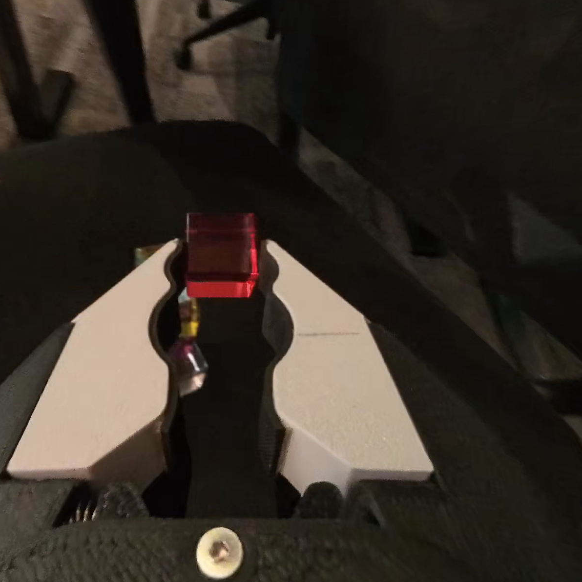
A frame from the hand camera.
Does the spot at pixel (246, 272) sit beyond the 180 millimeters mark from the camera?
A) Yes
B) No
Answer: B)
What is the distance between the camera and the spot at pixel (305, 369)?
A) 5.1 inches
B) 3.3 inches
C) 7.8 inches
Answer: B)
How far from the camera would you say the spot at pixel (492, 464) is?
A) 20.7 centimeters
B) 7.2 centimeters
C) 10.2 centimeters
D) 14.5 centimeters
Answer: B)
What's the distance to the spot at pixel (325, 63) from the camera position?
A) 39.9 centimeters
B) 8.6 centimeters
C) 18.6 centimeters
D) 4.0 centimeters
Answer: A)
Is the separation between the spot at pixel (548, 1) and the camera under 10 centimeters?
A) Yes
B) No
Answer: B)
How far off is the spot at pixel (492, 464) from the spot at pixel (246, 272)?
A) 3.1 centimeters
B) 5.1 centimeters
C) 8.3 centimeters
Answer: C)
